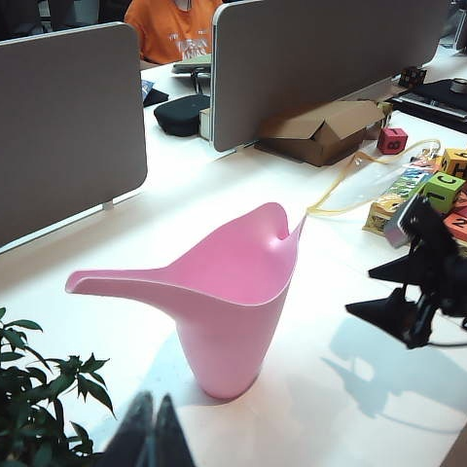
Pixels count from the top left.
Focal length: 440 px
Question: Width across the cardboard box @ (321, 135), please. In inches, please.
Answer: 6 inches

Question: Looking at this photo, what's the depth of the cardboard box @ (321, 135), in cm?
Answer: 103 centimeters

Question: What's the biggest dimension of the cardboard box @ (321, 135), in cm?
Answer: 28 centimeters

